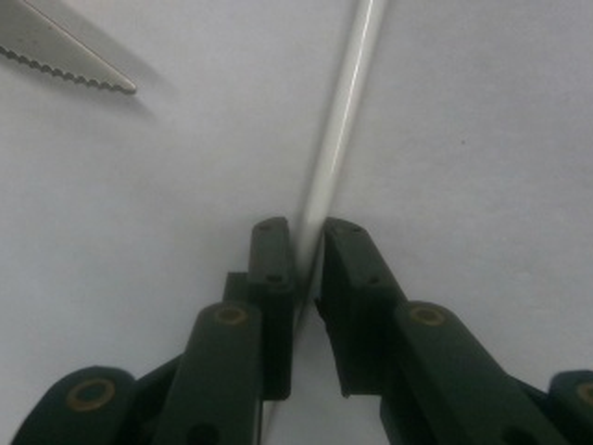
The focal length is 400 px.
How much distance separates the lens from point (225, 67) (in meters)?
0.104

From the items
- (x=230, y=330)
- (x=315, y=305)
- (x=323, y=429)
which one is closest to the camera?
(x=230, y=330)

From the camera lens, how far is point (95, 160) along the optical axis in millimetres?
106

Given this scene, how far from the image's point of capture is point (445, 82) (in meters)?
0.106

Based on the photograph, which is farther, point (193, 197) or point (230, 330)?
point (193, 197)

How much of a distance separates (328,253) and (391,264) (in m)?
0.031

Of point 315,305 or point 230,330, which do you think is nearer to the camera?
point 230,330

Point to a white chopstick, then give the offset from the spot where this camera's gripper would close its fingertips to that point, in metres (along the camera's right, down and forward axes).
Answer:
(340, 130), offset (0.010, -0.031, -0.006)

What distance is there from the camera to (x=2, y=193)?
0.349 feet

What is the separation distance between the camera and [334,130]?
0.106 meters

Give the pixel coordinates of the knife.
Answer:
(34, 43)

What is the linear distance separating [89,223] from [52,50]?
0.045 metres

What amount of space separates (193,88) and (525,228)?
9.5 centimetres

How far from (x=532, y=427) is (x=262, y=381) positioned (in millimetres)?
37

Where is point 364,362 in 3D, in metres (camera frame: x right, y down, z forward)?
(0.012, 0.025, 0.073)

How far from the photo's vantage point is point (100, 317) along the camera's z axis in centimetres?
11.1

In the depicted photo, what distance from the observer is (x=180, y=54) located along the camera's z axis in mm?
103

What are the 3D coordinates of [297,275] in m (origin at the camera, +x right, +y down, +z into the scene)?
(0.000, 0.012, 0.093)

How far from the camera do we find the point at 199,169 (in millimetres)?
107
